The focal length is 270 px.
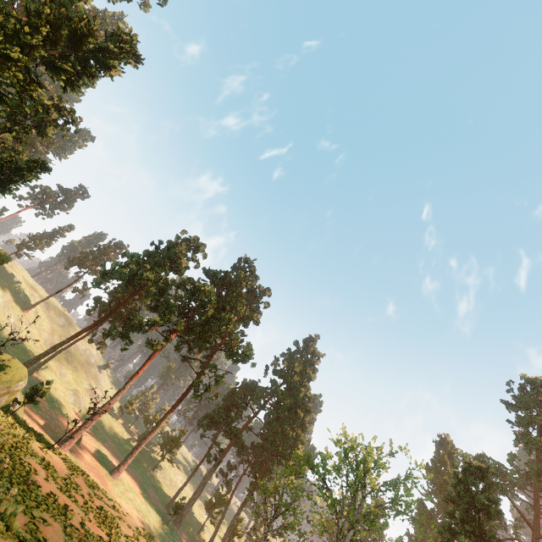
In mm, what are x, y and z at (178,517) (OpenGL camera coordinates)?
(-14586, -38696, -42625)

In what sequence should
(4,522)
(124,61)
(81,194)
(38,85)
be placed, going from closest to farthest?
1. (4,522)
2. (38,85)
3. (124,61)
4. (81,194)

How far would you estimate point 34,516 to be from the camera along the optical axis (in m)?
13.3

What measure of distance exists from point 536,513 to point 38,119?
90.3 meters

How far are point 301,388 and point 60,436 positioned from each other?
37483mm

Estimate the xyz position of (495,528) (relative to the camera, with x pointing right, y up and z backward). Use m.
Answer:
(35.26, -40.44, -42.50)

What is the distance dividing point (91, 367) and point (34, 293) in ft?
74.4

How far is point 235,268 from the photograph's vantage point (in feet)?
170

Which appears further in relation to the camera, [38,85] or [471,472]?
[471,472]

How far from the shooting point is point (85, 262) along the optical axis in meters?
60.4

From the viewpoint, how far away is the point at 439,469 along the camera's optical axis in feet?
187

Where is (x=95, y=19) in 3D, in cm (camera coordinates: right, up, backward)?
(-2018, 2884, -3112)

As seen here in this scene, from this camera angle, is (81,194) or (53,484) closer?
(53,484)

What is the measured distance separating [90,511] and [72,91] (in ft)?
136

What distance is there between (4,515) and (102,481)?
3127cm

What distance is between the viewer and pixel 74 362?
61344 millimetres

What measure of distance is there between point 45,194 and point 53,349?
50.5 meters

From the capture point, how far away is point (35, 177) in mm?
30625

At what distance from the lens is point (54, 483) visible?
1891 centimetres

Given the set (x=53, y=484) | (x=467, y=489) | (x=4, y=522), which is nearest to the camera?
(x=4, y=522)

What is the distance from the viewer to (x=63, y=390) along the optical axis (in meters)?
48.2

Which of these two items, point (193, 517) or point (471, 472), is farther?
point (193, 517)

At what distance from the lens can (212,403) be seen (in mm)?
77562
